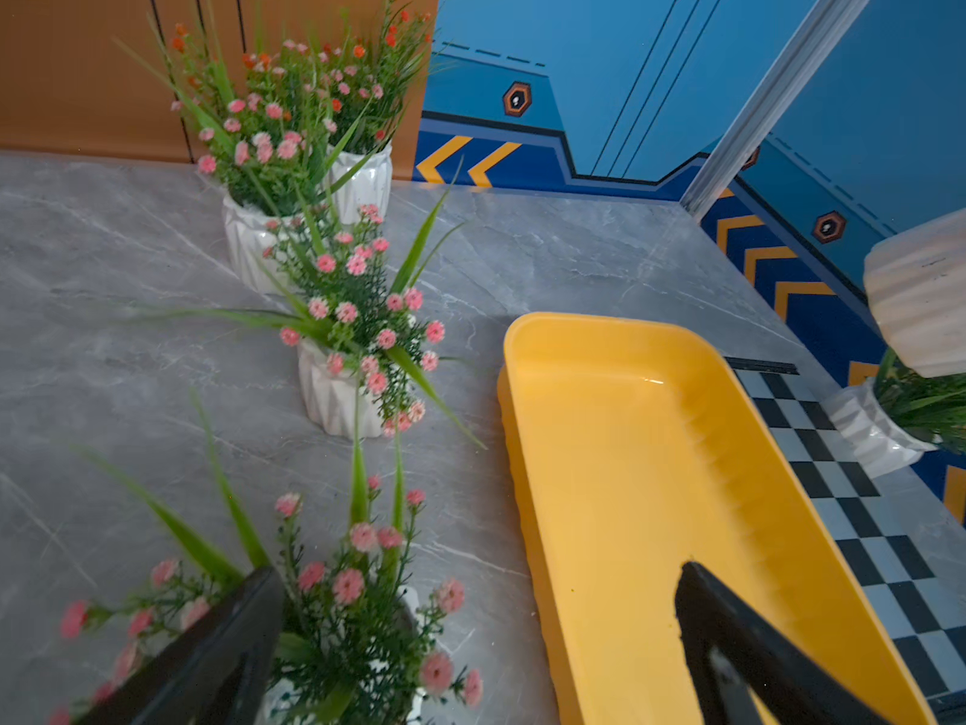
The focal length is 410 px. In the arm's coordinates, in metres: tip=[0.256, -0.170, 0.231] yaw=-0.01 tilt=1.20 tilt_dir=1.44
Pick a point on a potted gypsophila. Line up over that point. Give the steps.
Potted gypsophila: pixel (358, 660)
Where the gripper would land: (410, 644)
Gap right in the image ≈ -0.019 m
Gap up in the image ≈ -0.005 m
Image right, in the arm's axes = (cos(yaw), sin(yaw)) = (cos(-0.01), sin(-0.01)) = (1.000, -0.010)
Image up, in the arm's axes = (-sin(yaw), cos(yaw)) = (0.010, 1.000)
Move = gap right · image right + gap up · image up = -0.019 · (1.000, -0.010) + (-0.005) · (0.010, 1.000) = (-0.019, -0.005) m
New position = tip + move = (0.256, -0.170) + (-0.019, -0.005) = (0.237, -0.175) m
Distance to move = √((-0.019)² + (-0.005)²) = 0.01965 m
Lined up before the move (within 0.02 m)? 0.01965 < 0.02, so yes
